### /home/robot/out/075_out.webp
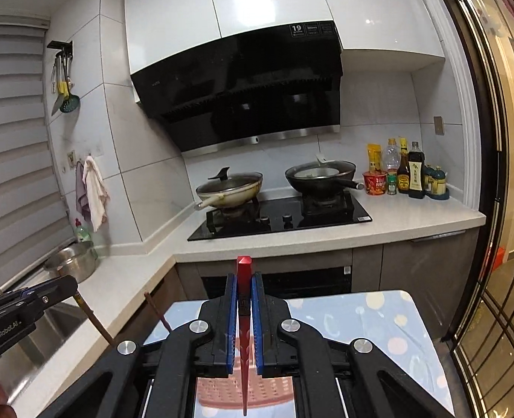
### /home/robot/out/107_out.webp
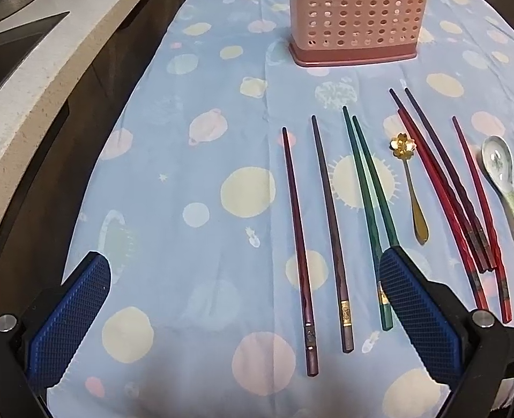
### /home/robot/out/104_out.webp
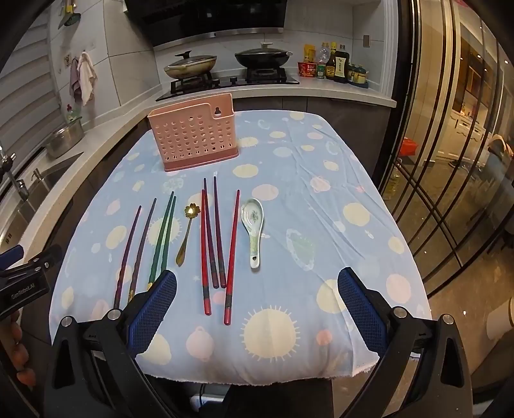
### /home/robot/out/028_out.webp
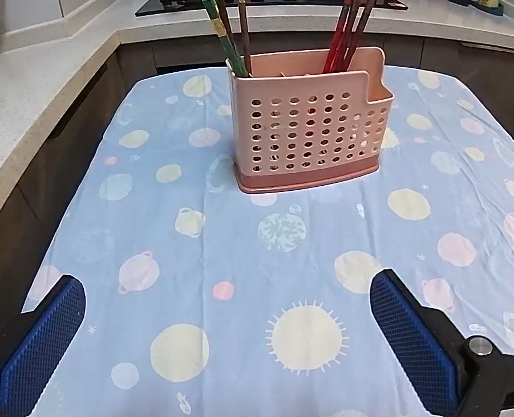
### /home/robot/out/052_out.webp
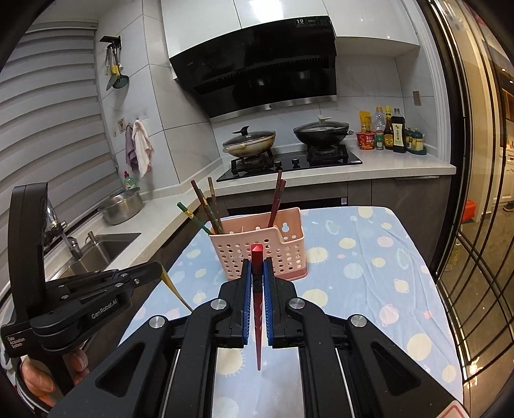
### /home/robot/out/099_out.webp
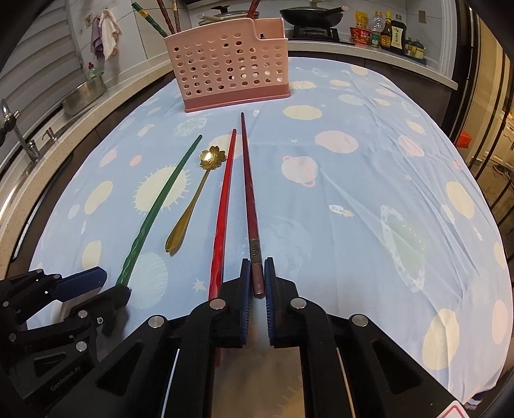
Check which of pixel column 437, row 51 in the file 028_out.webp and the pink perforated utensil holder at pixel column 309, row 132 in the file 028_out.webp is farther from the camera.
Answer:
Pixel column 437, row 51 in the file 028_out.webp
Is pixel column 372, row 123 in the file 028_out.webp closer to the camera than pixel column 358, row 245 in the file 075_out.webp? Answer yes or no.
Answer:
Yes
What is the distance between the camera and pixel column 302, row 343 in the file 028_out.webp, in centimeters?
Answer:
28.7 cm
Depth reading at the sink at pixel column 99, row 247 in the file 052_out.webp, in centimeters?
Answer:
72.6 cm
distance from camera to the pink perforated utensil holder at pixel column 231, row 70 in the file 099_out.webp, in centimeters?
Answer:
24.7 cm
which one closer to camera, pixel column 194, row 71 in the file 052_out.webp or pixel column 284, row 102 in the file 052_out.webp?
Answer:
Pixel column 194, row 71 in the file 052_out.webp
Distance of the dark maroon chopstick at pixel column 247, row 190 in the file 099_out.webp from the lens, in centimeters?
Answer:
16.5 cm
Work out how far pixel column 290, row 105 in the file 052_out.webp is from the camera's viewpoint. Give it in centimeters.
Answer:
116.0 cm
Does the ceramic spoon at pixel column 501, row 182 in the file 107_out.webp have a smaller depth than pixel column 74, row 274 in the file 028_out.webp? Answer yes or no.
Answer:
Yes
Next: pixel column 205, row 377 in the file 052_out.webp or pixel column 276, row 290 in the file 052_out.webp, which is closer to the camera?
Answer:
Pixel column 205, row 377 in the file 052_out.webp
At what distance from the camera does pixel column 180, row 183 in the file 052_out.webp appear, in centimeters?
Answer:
99.9 cm
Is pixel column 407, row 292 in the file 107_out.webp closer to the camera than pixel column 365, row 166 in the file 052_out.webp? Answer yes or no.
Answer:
Yes
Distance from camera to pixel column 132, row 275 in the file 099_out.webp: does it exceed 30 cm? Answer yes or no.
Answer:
No
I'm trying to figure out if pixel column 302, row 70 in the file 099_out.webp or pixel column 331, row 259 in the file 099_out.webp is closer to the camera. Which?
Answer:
Pixel column 331, row 259 in the file 099_out.webp
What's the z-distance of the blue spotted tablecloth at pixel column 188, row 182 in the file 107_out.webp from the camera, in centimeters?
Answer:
31.2 cm
